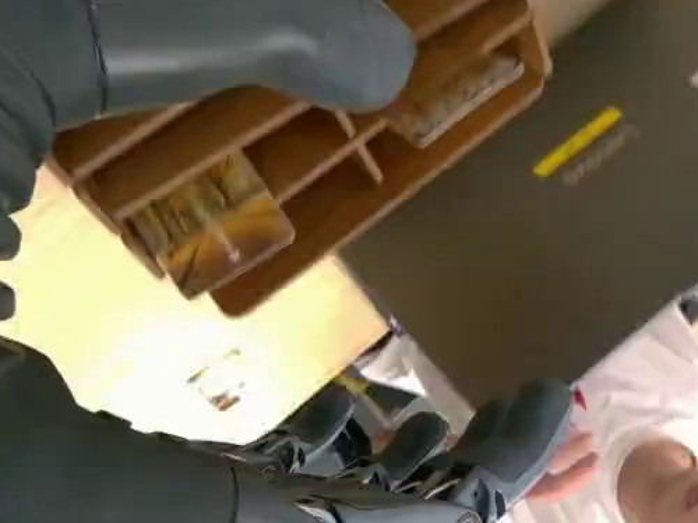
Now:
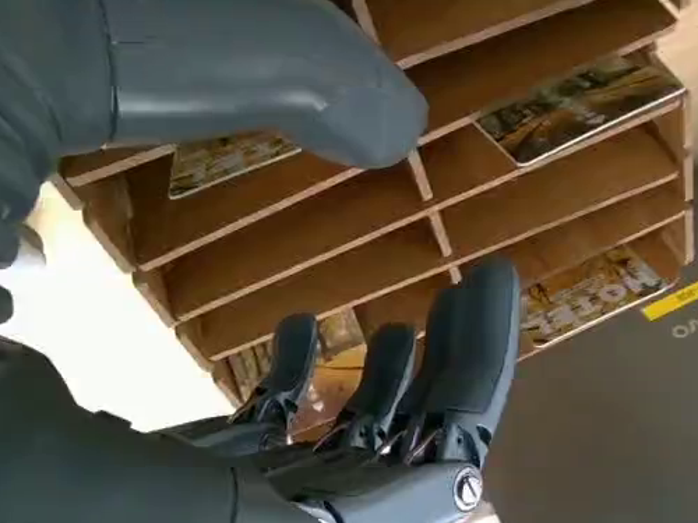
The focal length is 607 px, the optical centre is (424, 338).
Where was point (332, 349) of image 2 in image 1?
[236, 200]
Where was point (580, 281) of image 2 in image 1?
[449, 87]
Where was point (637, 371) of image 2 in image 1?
[539, 219]
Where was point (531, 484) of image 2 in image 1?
[464, 336]
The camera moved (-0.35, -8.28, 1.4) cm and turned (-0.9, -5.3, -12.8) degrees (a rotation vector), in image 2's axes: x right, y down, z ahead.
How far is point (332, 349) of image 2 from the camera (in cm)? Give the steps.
In image 1: (236, 200)
Lens distortion: small
Without the rotation = (236, 200) rotated by (0.9, 5.3, 12.8) degrees = (330, 162)
Shift in y = 162 - 349 = -187 px
Pixels from centre = 162 - 338 = -176 px
Depth = (focal length × move down - pixels from centre × move ahead) / shift = (607 × (-8.28) - (-176) × 1.4) / (-187) = (-5025.96 - (-246.4)) / (-187) = -4779.56 / (-187) = 25.6 cm
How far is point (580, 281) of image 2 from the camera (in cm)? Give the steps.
In image 1: (449, 87)
Lens distortion: small
Without the rotation = (449, 87) rotated by (0.9, 5.3, 12.8) degrees = (563, 91)
Shift in y = 91 - 281 = -190 px
Pixels from centre = 91 - 338 = -247 px
Depth = (focal length × move down - pixels from centre × move ahead) / shift = (607 × (-8.28) - (-247) × 1.4) / (-190) = (-5025.96 - (-345.8)) / (-190) = -4680.16 / (-190) = 24.6 cm
